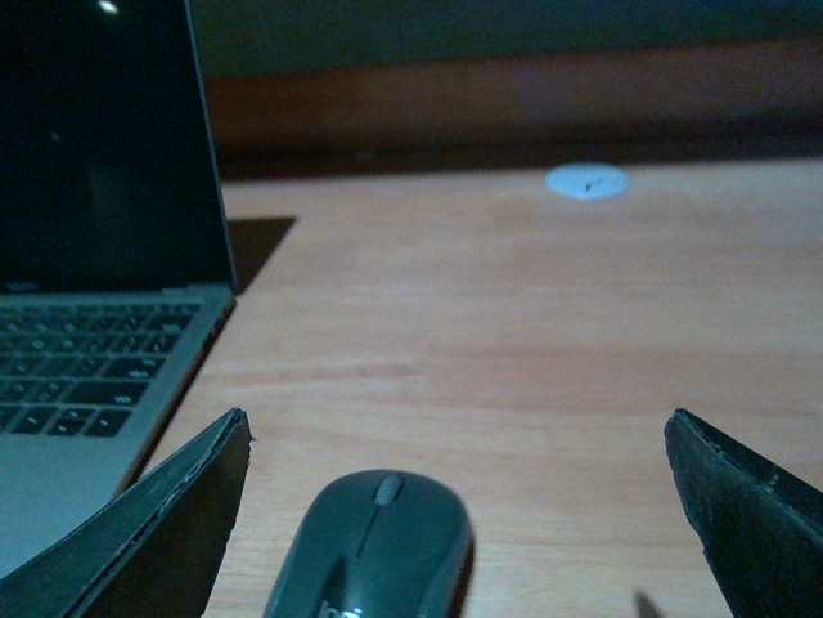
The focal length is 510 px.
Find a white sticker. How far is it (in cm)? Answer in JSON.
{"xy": [588, 180], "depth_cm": 44.0}
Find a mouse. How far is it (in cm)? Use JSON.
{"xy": [374, 547], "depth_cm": 15.2}
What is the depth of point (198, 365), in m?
0.28
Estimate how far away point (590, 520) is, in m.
0.19
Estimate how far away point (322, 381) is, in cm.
26.6
